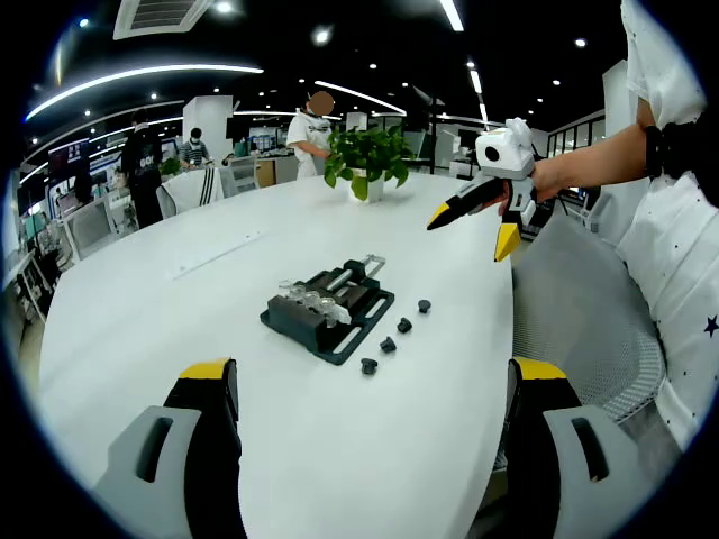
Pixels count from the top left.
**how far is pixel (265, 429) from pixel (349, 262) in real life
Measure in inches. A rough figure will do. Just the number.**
10

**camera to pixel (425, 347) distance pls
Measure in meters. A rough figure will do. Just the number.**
0.28

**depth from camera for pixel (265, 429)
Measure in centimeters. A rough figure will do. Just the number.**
17

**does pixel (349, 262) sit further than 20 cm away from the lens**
yes

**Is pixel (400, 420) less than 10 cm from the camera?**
no

